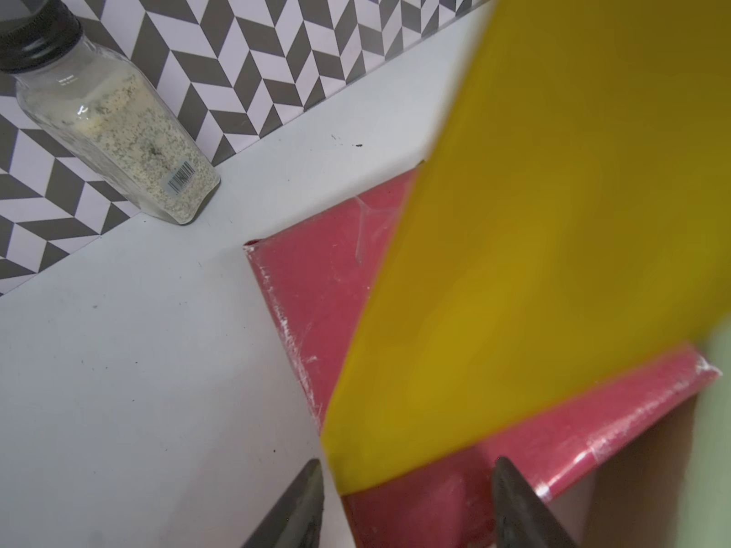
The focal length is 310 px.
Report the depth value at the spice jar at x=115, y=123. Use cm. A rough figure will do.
19 cm
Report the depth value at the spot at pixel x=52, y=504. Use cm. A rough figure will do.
18 cm
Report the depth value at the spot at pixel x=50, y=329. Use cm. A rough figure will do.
23 cm
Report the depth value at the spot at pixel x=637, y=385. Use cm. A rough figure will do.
10 cm
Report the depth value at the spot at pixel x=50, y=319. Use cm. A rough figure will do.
24 cm
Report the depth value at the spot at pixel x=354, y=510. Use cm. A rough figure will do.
9 cm
